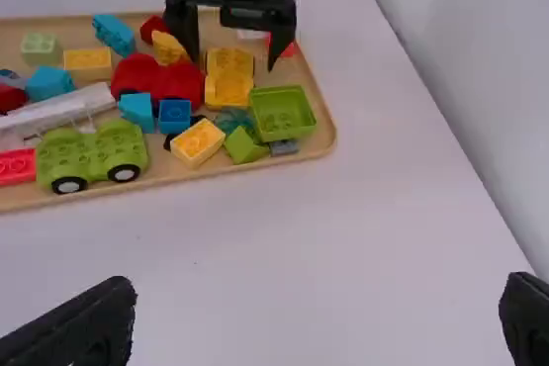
Which way to the open green box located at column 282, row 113 from the tool tip, left or right?
a: left
b: right
-> a
Fingertips: closer than 20 cm to the red brick located at column 17, row 165?
a: No
b: Yes
-> a
How far apart sideways are the gripper tips and the tan tray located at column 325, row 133, and in what direction?
-> 0.7 cm right.
Give the distance from the end effector fingertips to the small blue brick located at column 175, row 117.
a: 58.4 cm
b: 36.4 cm
c: 22.7 cm
d: 14.2 cm
-> b
